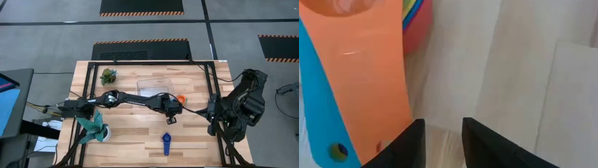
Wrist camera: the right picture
lateral correction for the orange handle at pixel (394, 125):
left
